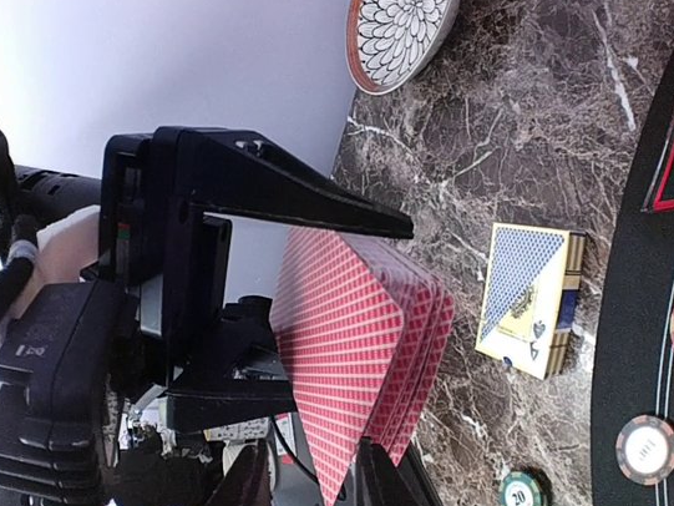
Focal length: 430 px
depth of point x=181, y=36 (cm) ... 45.6
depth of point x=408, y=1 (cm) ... 39.2
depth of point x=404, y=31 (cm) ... 40.0
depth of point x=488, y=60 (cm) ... 30.5
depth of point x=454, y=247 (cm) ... 34.6
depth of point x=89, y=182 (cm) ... 15.0
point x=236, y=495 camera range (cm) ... 6.8
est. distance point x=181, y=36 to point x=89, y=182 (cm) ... 39.8
